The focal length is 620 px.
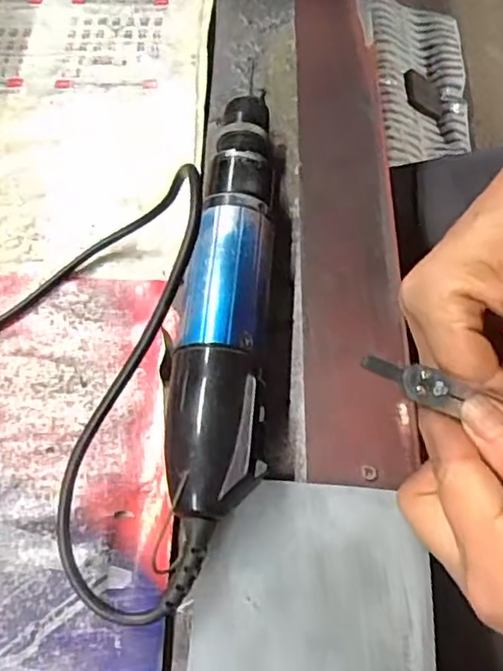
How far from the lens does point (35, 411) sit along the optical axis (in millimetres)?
284

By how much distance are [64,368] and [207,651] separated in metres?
0.14

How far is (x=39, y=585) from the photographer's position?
0.26m

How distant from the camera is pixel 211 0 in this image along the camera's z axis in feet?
1.25

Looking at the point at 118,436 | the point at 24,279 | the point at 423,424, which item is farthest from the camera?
the point at 24,279

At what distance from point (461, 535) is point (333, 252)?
0.16 metres

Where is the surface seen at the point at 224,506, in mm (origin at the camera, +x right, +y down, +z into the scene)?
(-11, 66, 241)

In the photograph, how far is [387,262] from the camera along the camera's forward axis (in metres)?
0.32

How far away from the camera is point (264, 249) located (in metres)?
0.28

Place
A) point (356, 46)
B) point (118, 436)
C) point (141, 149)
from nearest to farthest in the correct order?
1. point (118, 436)
2. point (141, 149)
3. point (356, 46)

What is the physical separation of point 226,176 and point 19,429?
15.4 centimetres

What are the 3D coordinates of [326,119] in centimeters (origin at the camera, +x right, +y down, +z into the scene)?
(4.4, -12.5, 35.3)

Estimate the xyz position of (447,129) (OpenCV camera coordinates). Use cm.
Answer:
(33.9, -35.6, 107.0)

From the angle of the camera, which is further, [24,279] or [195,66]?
[195,66]

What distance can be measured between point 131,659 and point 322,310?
0.570ft

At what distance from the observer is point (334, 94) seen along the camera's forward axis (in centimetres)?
36.3

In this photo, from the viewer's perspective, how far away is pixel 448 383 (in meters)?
0.24

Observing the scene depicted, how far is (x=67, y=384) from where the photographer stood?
289 millimetres

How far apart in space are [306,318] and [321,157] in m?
0.10

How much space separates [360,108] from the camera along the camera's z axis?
0.36m

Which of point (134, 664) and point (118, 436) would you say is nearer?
point (134, 664)

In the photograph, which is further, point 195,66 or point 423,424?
point 195,66

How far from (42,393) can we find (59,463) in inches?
1.39
